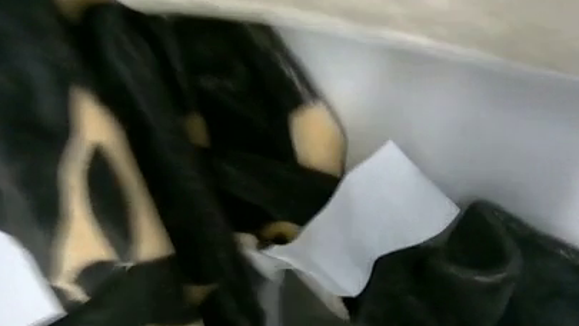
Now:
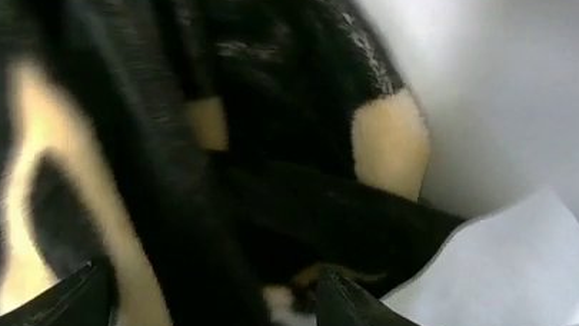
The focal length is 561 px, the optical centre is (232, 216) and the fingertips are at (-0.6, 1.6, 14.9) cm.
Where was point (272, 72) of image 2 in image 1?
[235, 96]
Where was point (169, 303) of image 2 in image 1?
[172, 239]
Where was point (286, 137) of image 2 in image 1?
[247, 140]
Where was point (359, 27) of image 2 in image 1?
[287, 64]
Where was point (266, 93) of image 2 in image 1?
[233, 109]
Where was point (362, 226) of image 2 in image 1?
[301, 193]
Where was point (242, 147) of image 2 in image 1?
[219, 146]
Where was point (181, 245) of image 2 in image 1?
[180, 203]
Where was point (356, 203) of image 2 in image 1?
[296, 178]
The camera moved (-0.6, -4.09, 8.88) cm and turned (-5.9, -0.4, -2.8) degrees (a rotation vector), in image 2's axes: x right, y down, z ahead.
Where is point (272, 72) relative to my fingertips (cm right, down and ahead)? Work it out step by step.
Match in image 1: (235, 96)
Lens distortion: small
Corrected for the turn = (235, 96) rotated by (5.9, 0.4, 2.8) degrees = (247, 34)
Shift in y = 34 - 72 = -38 px
Pixels from centre = 34 - 216 = -182 px
Depth = (focal length * move down - pixels from centre * move ahead) / shift = (561 * (-4.09) - (-182) * 8.88) / (-38) = (-2294.49 - (-1616.16)) / (-38) = -678.33 / (-38) = 17.9 cm
Right of the camera = (x - centre x) * depth / focal length = (272 - 232) * 17.9 / 561 = 1.3 cm
Down from the camera = (y - centre y) * depth / focal length = (72 - 216) * 17.9 / 561 = -4.6 cm
Offset = (right, down, depth) - fingertips = (1.3, -4.6, 17.9) - (-0.6, 1.6, 14.9) = (1.9, -6.2, 3.0) cm
Between the fingers? no
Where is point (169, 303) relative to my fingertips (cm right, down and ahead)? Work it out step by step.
Match in image 1: (172, 239)
Lens distortion: small
Corrected for the turn = (172, 239) rotated by (5.9, 0.4, 2.8) degrees = (176, 178)
Shift in y = 178 - 303 = -125 px
Pixels from centre = 178 - 216 = -38 px
Depth = (focal length * move down - pixels from centre * move ahead) / shift = (561 * (-4.09) - (-38) * 8.88) / (-125) = (-2294.49 - (-337.44)) / (-125) = -1957.05 / (-125) = 15.7 cm
Right of the camera = (x - centre x) * depth / focal length = (169 - 232) * 15.7 / 561 = -1.8 cm
Down from the camera = (y - centre y) * depth / focal length = (303 - 216) * 15.7 / 561 = 2.4 cm
Offset = (right, down, depth) - fingertips = (-1.8, 2.4, 15.7) - (-0.6, 1.6, 14.9) = (-1.2, 0.8, 0.8) cm
Between the fingers? yes
